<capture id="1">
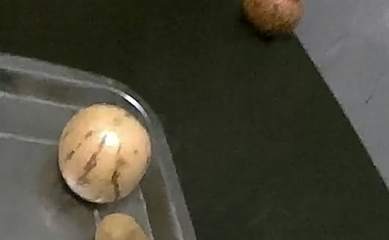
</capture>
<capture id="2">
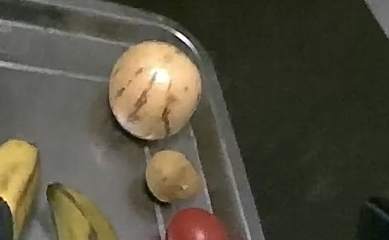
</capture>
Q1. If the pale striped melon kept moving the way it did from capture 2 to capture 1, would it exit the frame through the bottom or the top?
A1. The bottom.

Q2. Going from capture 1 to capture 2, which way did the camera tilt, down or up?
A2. Down.

